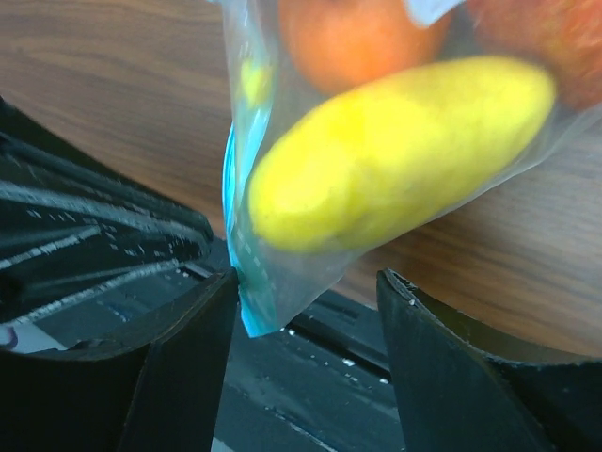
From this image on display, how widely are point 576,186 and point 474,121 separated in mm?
83

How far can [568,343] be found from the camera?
0.590 feet

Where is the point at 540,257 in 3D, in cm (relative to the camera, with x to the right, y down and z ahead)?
(11.4, 1.3, 18.0)

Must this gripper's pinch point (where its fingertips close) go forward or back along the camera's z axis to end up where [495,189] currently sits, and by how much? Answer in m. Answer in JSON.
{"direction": "forward", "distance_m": 0.035}

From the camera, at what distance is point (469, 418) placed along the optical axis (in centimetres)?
6.4

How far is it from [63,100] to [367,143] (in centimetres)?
30.7

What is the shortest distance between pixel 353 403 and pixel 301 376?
0.037 metres

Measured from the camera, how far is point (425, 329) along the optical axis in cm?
8.7

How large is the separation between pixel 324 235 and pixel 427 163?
0.139 feet

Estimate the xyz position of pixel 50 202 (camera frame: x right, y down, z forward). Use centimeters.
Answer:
(-8.0, -0.9, 11.4)

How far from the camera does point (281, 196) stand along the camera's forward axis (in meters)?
0.124

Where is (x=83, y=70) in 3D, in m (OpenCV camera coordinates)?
(-0.181, -0.130, 0.294)

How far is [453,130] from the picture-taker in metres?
0.124

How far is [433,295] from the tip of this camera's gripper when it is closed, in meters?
0.091

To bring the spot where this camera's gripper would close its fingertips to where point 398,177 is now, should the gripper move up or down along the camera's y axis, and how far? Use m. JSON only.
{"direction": "up", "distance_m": 0.036}

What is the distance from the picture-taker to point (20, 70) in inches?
12.90

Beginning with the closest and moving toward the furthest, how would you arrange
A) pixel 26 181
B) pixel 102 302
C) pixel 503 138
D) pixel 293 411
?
1. pixel 26 181
2. pixel 503 138
3. pixel 293 411
4. pixel 102 302

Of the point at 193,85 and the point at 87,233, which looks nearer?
the point at 87,233

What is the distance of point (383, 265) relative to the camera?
21.4 cm

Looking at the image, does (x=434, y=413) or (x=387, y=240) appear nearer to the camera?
(x=434, y=413)

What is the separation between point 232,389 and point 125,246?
0.581 ft

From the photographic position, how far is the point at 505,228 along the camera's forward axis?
0.185 metres

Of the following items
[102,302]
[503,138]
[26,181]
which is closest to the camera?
[26,181]

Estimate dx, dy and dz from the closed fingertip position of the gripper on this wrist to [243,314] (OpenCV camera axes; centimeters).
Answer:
(-2.6, 1.7, 0.6)

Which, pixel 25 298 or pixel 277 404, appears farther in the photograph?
pixel 277 404

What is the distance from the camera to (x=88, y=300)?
1.054 feet
